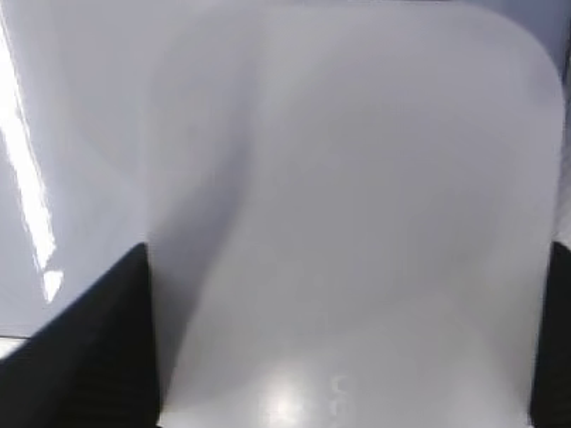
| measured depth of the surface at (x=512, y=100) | 95 mm |
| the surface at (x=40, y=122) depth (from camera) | 204 mm |
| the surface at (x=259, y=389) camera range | 113 mm |
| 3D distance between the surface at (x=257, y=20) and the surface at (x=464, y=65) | 30 mm |
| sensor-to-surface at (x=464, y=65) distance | 94 mm |
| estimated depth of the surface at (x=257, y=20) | 95 mm |
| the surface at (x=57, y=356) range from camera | 88 mm |
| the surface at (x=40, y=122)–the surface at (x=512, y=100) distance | 149 mm |
